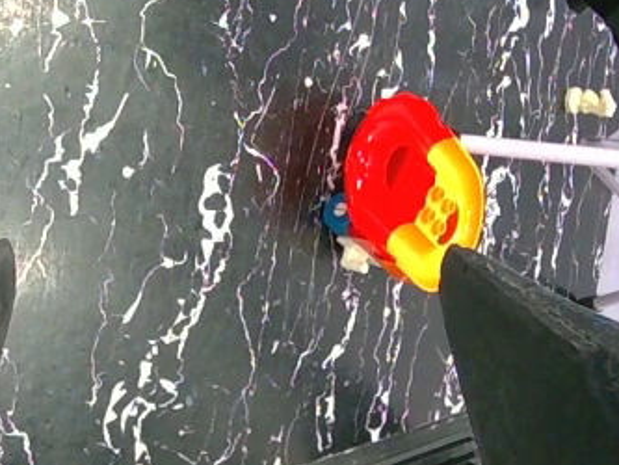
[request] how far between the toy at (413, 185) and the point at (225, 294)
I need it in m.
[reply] Approximately 0.134 m.
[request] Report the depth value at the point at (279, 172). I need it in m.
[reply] I'd estimate 0.437 m.
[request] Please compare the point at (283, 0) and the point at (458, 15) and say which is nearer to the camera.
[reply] Going with the point at (283, 0).
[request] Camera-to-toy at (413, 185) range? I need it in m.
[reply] Estimated at 0.457 m.
